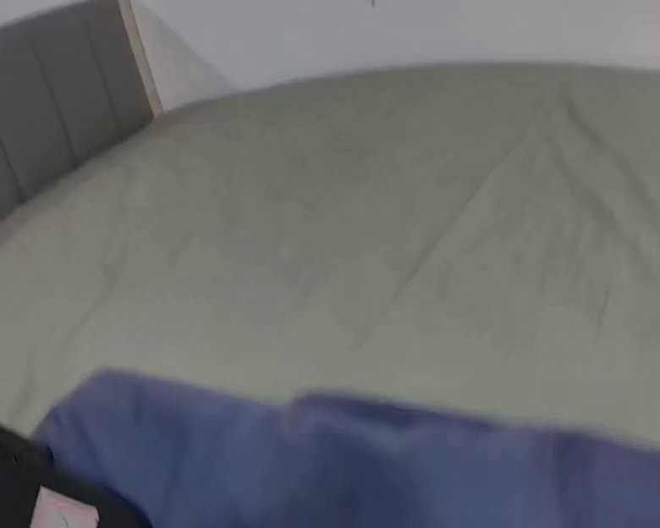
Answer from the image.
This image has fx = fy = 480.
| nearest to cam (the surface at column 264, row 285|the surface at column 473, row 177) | surface at column 264, row 285 |
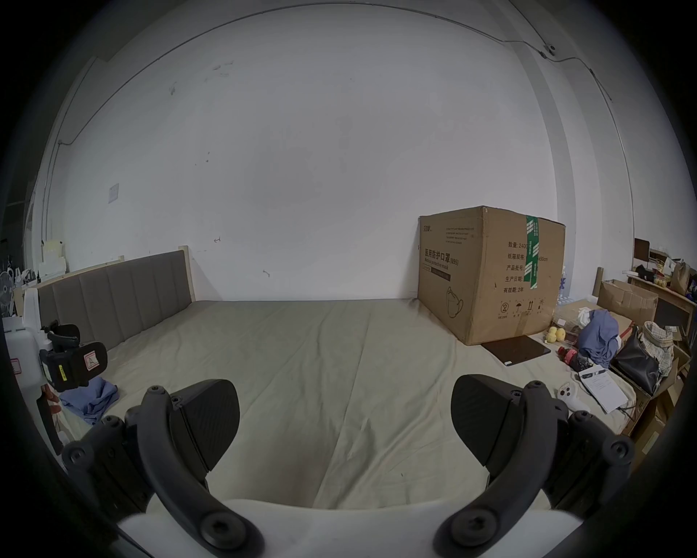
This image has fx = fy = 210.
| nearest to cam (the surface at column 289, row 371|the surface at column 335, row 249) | surface at column 289, row 371 |
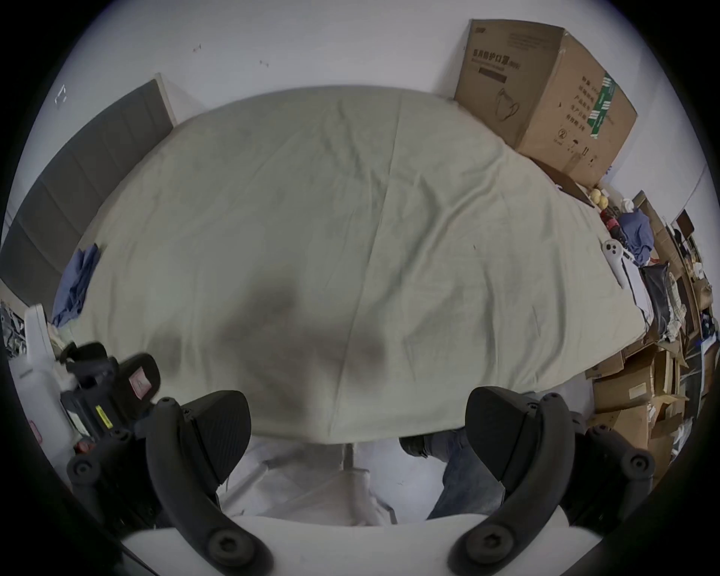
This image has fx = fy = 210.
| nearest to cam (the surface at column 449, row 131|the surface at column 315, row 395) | surface at column 315, row 395 |
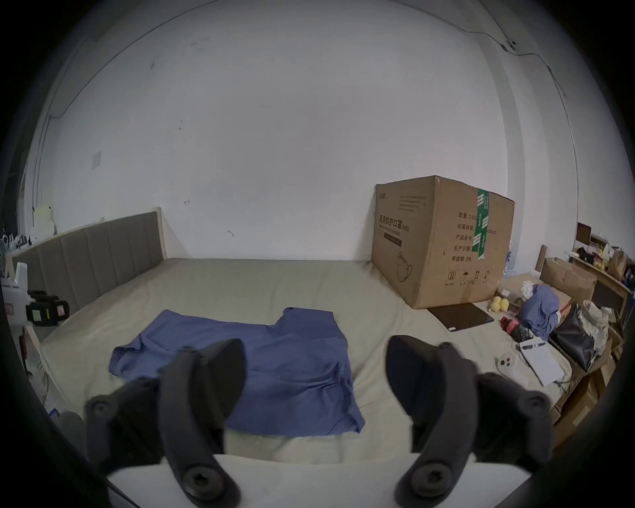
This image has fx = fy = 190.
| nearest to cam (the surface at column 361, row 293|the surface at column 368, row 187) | surface at column 361, row 293 |
